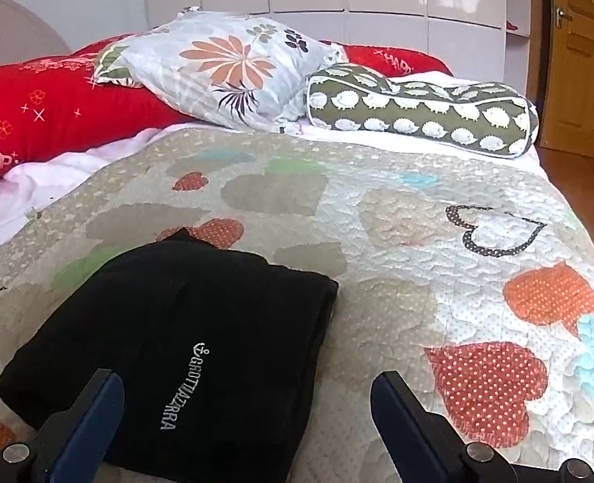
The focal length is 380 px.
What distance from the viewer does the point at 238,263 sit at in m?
0.28

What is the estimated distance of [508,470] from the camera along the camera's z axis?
0.06 m

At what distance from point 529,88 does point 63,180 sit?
2.80 metres

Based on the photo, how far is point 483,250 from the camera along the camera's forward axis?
1.150 feet

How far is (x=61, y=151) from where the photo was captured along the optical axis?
0.66 m

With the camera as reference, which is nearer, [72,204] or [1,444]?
[1,444]

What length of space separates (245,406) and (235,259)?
0.382ft

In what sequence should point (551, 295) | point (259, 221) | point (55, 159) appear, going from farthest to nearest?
1. point (55, 159)
2. point (259, 221)
3. point (551, 295)

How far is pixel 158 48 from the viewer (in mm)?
652

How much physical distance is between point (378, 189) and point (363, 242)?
3.98 inches

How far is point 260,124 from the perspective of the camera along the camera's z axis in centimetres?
67.0

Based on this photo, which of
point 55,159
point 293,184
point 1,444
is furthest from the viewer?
point 55,159

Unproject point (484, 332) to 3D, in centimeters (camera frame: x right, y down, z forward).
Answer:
(14.6, 6.6, 26.4)

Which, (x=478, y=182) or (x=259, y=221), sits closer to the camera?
(x=259, y=221)

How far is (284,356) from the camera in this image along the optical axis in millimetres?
223

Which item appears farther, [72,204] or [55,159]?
[55,159]

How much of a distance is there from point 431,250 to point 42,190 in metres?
0.62

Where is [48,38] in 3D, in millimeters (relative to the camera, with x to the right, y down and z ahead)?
(-1186, -1056, 1422)

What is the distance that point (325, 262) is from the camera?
35.2 centimetres

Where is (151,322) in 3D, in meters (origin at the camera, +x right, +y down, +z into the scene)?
(-0.095, 0.053, 0.234)

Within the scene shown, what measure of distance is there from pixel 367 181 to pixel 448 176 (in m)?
0.12

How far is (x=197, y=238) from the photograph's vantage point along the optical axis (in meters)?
0.39

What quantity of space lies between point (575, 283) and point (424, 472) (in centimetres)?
32.4
